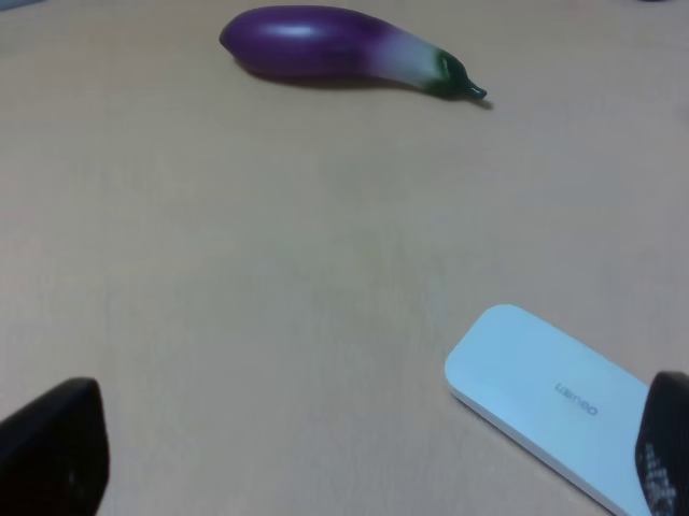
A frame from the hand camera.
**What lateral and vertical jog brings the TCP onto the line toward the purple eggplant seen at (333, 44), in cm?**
left by 1.4; up by 3.3

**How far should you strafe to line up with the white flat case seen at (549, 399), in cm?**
right by 9.7

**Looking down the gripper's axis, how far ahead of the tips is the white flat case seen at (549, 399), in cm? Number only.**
17.3

